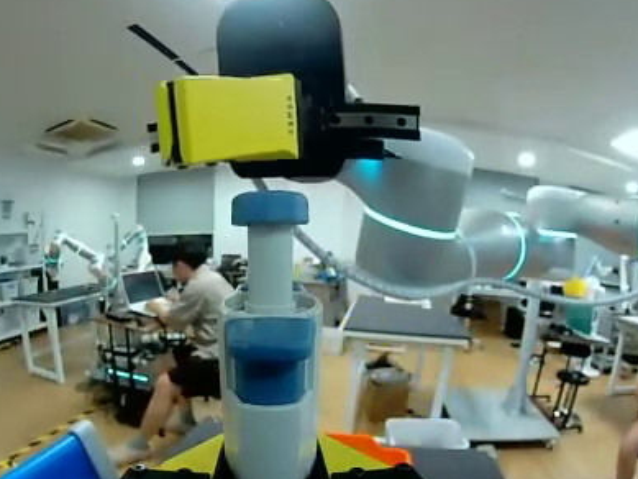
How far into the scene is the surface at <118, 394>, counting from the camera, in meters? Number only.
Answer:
1.987
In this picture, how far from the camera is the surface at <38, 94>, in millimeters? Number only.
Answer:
2182
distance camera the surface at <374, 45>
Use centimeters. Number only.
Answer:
224.0
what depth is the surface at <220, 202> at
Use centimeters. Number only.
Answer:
562.3
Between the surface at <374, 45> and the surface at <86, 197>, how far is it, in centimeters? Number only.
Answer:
487.1
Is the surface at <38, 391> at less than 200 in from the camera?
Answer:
yes
